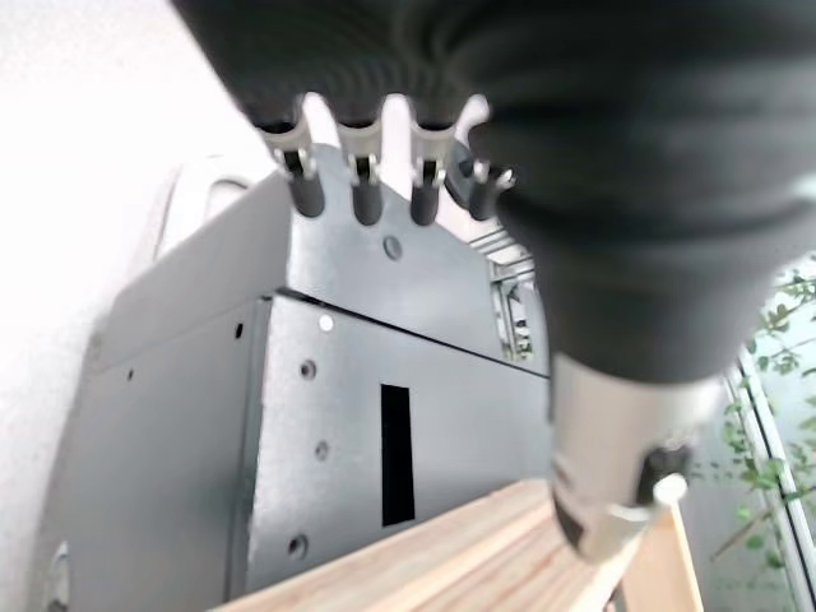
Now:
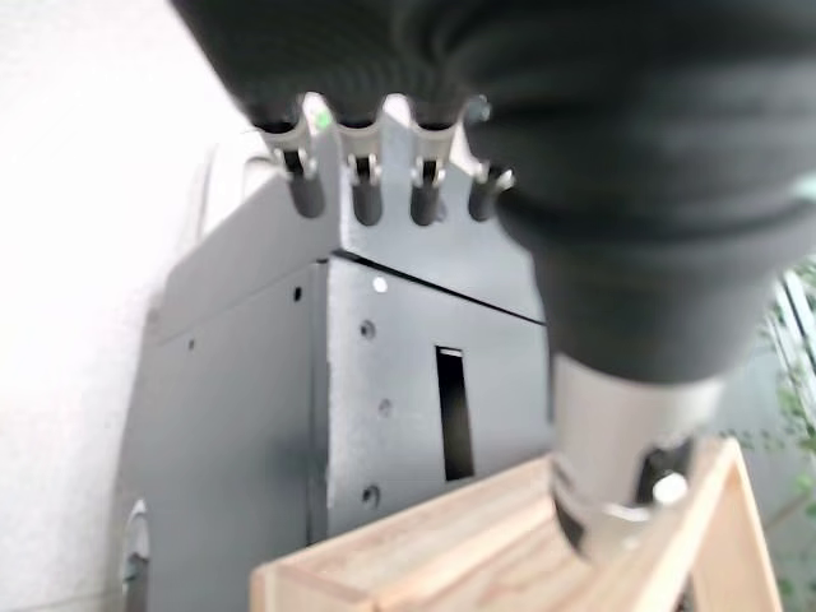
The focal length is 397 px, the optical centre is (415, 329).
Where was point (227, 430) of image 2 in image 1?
[157, 470]
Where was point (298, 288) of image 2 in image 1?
[241, 325]
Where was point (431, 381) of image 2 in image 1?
[374, 422]
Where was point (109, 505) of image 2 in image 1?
[31, 544]
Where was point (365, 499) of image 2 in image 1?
[291, 549]
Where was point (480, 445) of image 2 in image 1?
[421, 487]
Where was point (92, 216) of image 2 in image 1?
[39, 234]
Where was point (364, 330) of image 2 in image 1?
[304, 370]
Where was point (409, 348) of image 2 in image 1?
[353, 388]
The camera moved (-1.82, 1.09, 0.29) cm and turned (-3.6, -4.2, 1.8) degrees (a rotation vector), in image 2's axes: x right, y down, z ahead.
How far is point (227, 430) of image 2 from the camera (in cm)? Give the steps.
In image 1: (157, 470)
Lens distortion: small
Without the rotation = (157, 470) rotated by (3.6, 4.2, -1.8) degrees = (205, 444)
Disparity in x = 205 - 227 = -22 px
Pixels from centre = 205 - 415 = -210 px
Depth = (focal length * move right - pixels from centre * move ahead) / disparity = (397 * (-1.82) - (-210) * 0.29) / (-22) = (-722.54 - (-60.9)) / (-22) = -661.64 / (-22) = 30.1 cm
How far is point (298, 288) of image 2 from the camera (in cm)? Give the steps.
In image 1: (241, 325)
Lens distortion: small
Without the rotation = (241, 325) rotated by (3.6, 4.2, -1.8) degrees = (274, 305)
Disparity in x = 274 - 298 = -24 px
Pixels from centre = 274 - 415 = -141 px
Depth = (focal length * move right - pixels from centre * move ahead) / disparity = (397 * (-1.82) - (-141) * 0.29) / (-24) = (-722.54 - (-40.89)) / (-24) = -681.65 / (-24) = 28.4 cm
